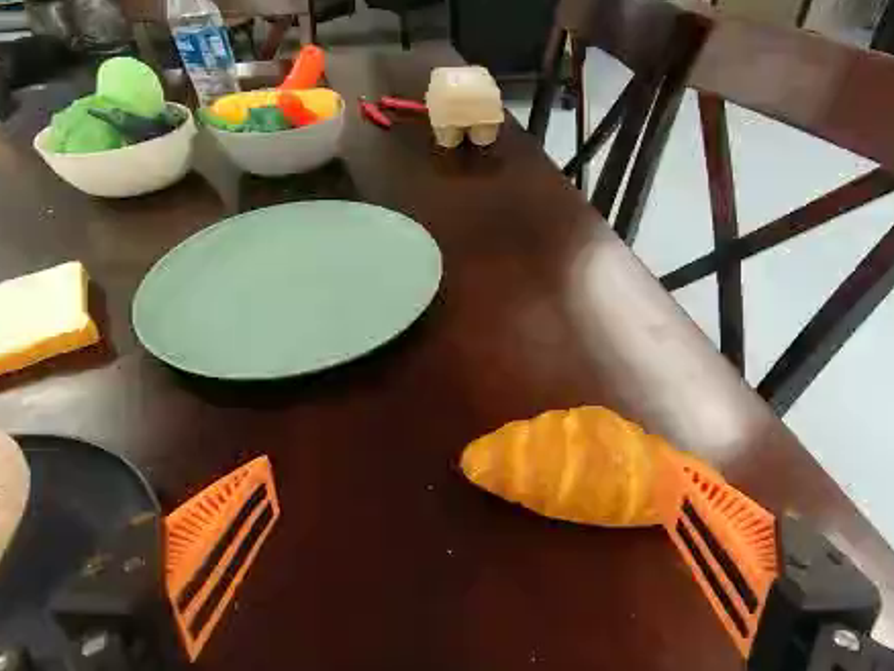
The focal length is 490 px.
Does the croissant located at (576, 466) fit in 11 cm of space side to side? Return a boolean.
true
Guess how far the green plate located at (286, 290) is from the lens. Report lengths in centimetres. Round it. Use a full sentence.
In camera coordinates, the green plate located at (286, 290) has a depth of 42 cm.
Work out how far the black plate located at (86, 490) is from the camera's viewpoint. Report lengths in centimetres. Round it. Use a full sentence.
From where the picture was taken, the black plate located at (86, 490) is about 28 cm away.
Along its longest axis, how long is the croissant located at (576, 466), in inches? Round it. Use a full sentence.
Lengthwise, the croissant located at (576, 466) comes in at around 4 in.
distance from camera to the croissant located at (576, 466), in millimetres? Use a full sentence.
The croissant located at (576, 466) sits 251 mm from the camera.
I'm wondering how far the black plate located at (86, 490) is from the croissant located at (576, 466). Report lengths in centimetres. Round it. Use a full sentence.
Measured point to point, the croissant located at (576, 466) and the black plate located at (86, 490) are 28 cm apart.
